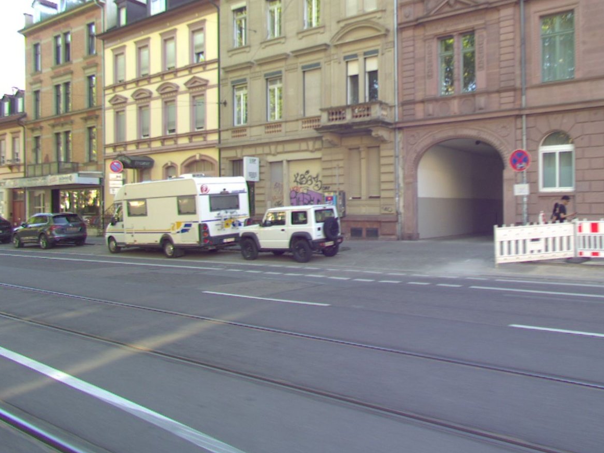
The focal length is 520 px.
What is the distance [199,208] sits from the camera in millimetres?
18144

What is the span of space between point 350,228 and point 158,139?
1416cm

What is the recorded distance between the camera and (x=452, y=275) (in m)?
12.7

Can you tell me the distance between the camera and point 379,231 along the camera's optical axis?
2084cm

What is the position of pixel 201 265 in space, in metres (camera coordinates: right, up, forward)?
(-3.16, -1.20, 17.22)

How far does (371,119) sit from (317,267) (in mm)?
6946

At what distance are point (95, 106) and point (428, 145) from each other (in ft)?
79.7

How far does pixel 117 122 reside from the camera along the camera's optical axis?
110 ft

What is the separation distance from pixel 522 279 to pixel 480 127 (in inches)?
313

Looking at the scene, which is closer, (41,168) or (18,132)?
(41,168)

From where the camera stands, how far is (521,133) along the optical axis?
667 inches

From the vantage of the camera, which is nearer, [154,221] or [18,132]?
[154,221]

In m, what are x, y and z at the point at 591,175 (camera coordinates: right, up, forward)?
(9.19, 1.56, 15.50)

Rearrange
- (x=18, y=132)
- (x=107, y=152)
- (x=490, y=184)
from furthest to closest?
(x=18, y=132)
(x=107, y=152)
(x=490, y=184)

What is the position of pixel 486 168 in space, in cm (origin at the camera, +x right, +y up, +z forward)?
(961, 293, 2604)

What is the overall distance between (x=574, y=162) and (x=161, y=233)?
14.8 m

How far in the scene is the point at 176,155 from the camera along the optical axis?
29547mm

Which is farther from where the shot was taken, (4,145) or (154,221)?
(4,145)

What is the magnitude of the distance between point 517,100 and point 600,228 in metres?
6.26

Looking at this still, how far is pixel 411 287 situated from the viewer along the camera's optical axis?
10.4m

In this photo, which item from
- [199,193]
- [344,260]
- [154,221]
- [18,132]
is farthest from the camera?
[18,132]

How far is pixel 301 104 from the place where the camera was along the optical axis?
23361mm

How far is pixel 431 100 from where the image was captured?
18.9 meters
